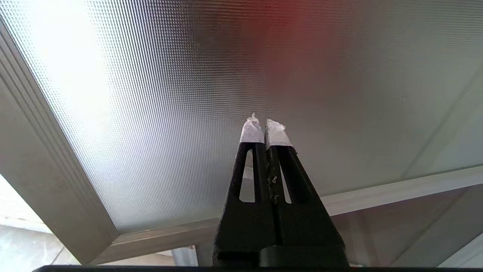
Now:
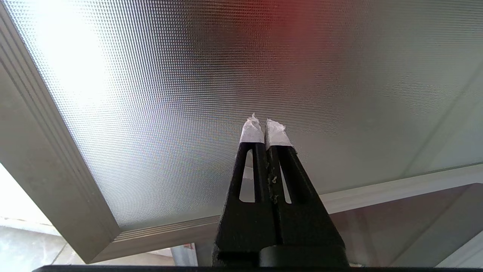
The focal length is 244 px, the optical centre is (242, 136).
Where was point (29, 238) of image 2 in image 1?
[30, 238]
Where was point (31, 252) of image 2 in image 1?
[31, 251]
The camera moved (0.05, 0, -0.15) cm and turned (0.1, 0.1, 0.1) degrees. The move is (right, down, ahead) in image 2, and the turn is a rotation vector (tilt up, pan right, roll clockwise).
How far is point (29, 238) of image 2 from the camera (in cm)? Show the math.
Match in image 1: (30, 238)
Lens distortion: small
With the camera's turn undone = (30, 238) rotated by (-0.1, -0.1, -0.1) degrees = (29, 239)
Shift in y = 239 - 238 = 1 px, too small to triangulate
Depth: about 112.8 cm
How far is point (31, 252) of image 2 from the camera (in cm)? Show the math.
Match in image 1: (31, 251)
Lens distortion: small
With the camera's turn undone = (31, 251) rotated by (-0.1, -0.1, -0.1) degrees = (30, 252)
Shift in x = 30 - 31 = -1 px, too small to triangulate
Depth: about 108.7 cm
